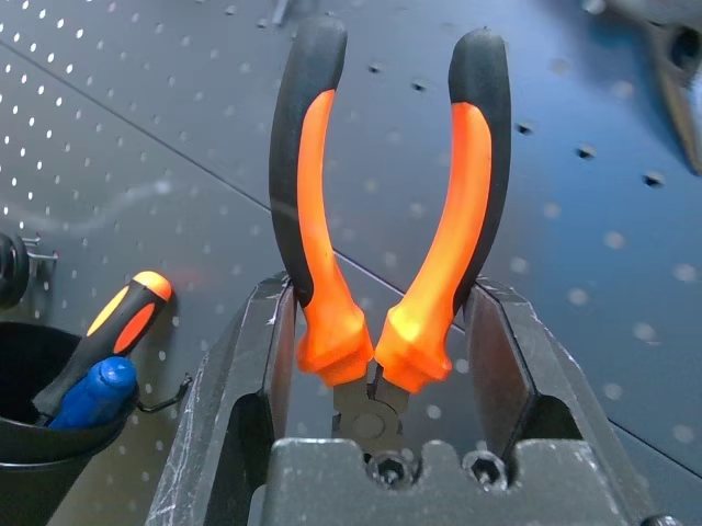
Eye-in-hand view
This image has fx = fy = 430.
please estimate depth for the orange-and-black-handled metal pliers @ x=331, y=334
Round it. Tell me briefly. -> Roughly 12 cm.
Next, the distance between the orange-and-black-handled metal pliers @ x=331, y=334 and point x=200, y=242. Round it. Tell me briefly. -> Roughly 16 cm.
the depth at point x=121, y=446? Round it. Tell me briefly. -> Looks like 28 cm.
Tell me which of point x=231, y=162 and point x=524, y=36 is more distant from the lens. Answer in a sentence. -> The more distant is point x=231, y=162.
Can you see whether point x=200, y=242 or point x=450, y=319 is farther from the camera? Tell me briefly. -> Probably point x=200, y=242.
Compared with point x=430, y=213, is point x=309, y=278 farther from the camera? Return a boolean. -> false
What's the spatial distance between point x=430, y=213 and point x=450, y=319? Round it. Answer in a sentence. -> I'd say 8 cm.
